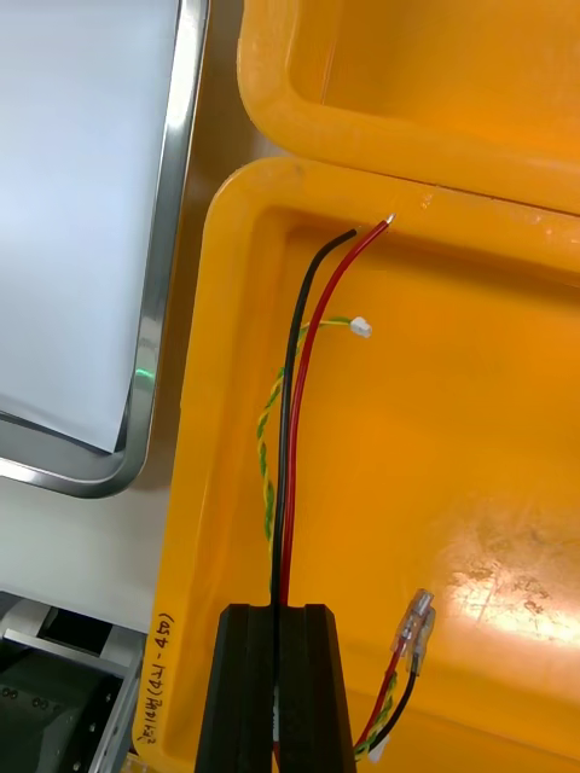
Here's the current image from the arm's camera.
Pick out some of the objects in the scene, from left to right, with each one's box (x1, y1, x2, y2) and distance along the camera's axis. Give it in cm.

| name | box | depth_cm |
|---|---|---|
| white paper sheet | [0, 0, 178, 451] | 20.6 |
| stainless steel tray | [0, 0, 209, 498] | 25.0 |
| orange plastic tray | [134, 158, 580, 773] | 23.9 |
| orange plastic tray | [238, 0, 580, 214] | 19.0 |

